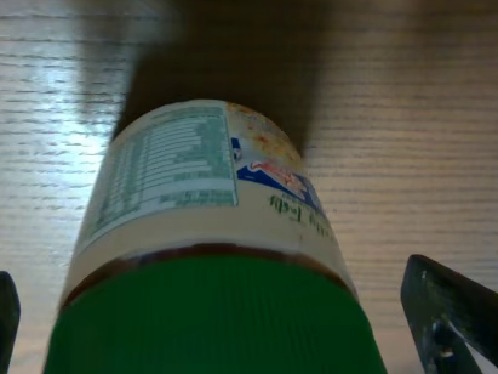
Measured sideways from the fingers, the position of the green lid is 4 mm right.
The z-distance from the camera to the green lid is 59 mm.
